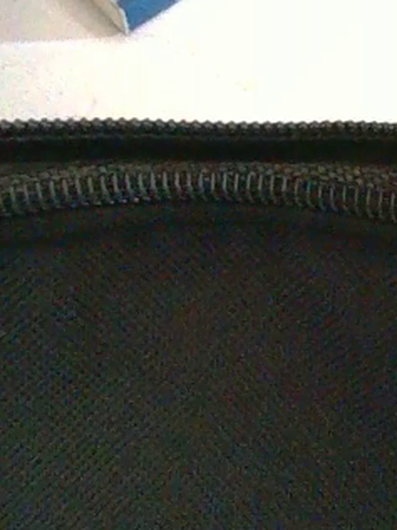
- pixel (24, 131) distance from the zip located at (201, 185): 34 mm
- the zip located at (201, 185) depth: 107 mm
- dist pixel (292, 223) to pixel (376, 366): 33 mm
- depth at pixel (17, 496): 131 mm
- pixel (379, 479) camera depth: 128 mm
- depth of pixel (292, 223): 126 mm
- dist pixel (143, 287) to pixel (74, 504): 44 mm
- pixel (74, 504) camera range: 131 mm
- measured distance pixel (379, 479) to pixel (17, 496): 71 mm
